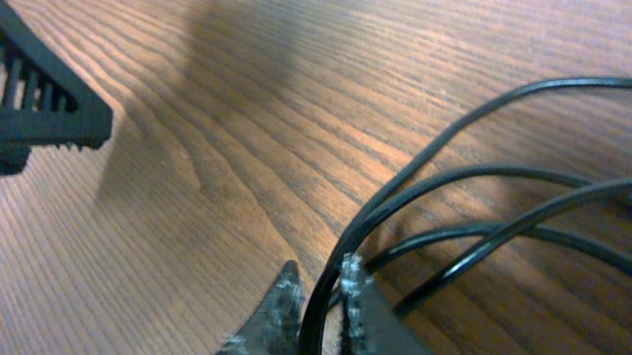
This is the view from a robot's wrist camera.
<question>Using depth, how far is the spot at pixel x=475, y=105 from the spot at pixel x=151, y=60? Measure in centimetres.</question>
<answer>That's roughly 21.3 cm.</answer>
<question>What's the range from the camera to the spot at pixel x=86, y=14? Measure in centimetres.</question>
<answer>The spot at pixel x=86, y=14 sits about 29.0 cm away.</answer>
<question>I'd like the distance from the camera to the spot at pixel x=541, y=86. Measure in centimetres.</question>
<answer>Looks like 14.0 cm.</answer>
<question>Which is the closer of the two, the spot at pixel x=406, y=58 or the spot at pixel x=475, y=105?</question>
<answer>The spot at pixel x=475, y=105, by the look of it.</answer>
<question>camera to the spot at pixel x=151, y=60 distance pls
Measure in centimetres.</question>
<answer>Roughly 22.8 cm from the viewpoint.</answer>
